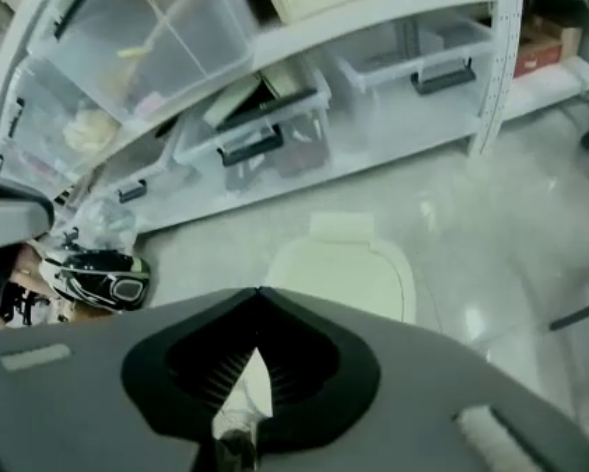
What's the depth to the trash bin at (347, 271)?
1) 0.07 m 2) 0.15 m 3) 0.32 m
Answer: 3)
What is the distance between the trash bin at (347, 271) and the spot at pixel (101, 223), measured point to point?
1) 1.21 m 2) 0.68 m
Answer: 1)
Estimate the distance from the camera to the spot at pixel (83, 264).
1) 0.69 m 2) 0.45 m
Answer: 1)
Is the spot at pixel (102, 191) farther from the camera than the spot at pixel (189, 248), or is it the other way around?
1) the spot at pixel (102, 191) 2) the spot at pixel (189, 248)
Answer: 2)
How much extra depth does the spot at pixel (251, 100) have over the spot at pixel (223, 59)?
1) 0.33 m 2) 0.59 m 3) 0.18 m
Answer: 1)
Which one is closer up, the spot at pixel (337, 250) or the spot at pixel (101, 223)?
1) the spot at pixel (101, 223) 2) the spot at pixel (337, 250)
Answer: 2)
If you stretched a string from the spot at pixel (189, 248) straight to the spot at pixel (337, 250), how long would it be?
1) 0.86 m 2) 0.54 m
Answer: 1)
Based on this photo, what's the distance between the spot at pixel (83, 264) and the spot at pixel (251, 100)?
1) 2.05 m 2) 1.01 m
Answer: 2)
